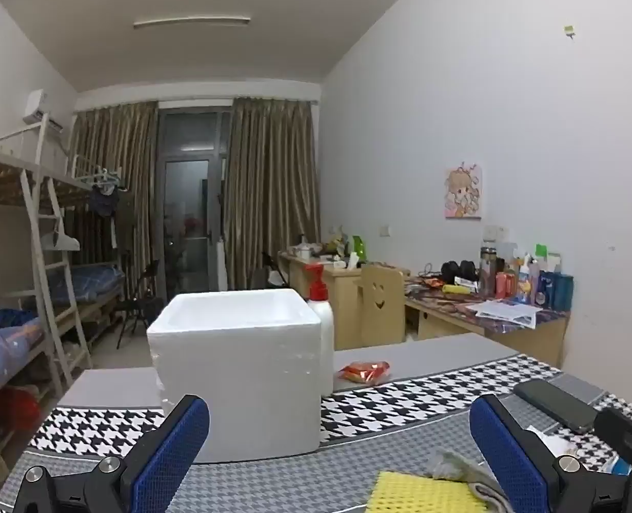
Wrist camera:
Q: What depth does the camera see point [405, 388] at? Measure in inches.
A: 18.2 inches.
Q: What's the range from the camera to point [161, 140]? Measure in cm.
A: 353.4 centimetres.
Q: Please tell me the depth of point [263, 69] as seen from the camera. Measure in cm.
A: 351.9 centimetres.
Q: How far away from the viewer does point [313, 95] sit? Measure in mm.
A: 3959 millimetres.
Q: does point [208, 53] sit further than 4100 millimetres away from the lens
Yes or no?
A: No.
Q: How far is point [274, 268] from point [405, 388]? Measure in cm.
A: 296.4 centimetres.
